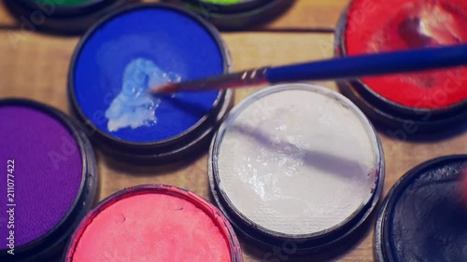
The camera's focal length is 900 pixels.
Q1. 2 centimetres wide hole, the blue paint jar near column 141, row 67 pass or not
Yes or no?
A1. No

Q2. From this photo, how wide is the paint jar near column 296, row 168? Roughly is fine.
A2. 5 centimetres

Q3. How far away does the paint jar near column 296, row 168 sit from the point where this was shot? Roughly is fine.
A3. 28 centimetres

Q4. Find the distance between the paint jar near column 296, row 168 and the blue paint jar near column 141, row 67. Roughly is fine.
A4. 6 centimetres

